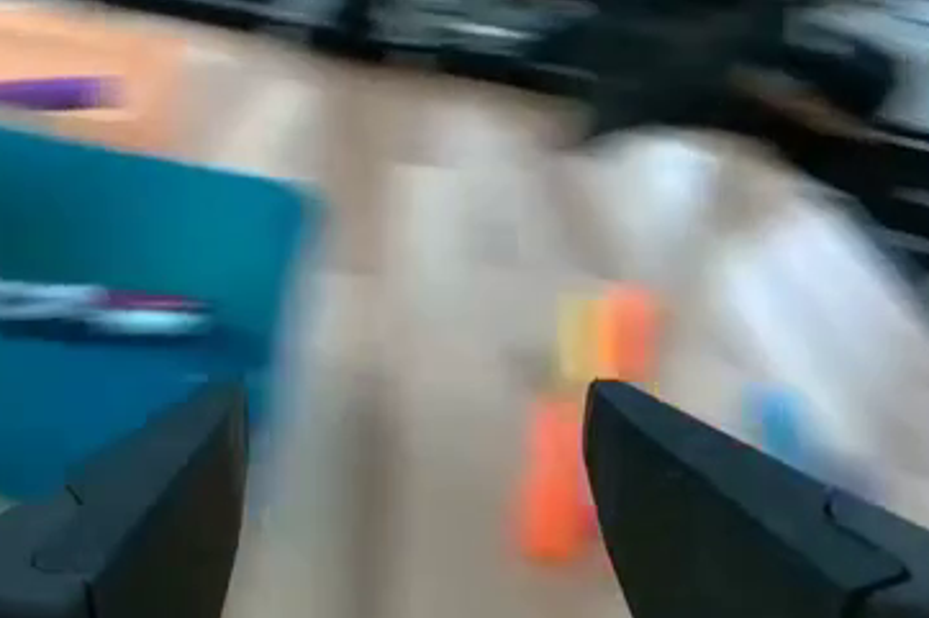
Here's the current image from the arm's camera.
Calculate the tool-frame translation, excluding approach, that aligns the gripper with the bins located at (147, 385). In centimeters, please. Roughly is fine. left: 7 cm, down: 5 cm
